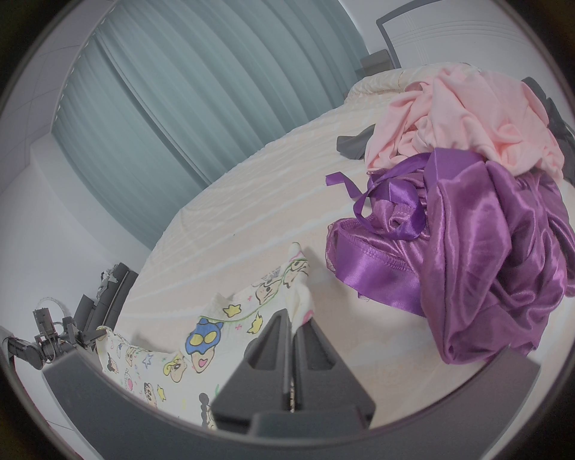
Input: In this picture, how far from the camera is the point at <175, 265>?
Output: 38.1 centimeters.
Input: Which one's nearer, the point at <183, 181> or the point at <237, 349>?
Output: The point at <237, 349>.
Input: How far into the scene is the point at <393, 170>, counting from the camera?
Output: 11.1 centimeters.
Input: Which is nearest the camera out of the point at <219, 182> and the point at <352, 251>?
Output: The point at <352, 251>.
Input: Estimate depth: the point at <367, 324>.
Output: 9.7 centimeters.
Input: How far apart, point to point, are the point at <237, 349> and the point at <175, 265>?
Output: 38.1 centimeters.
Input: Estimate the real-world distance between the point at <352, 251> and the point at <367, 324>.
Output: 5.8 centimeters.
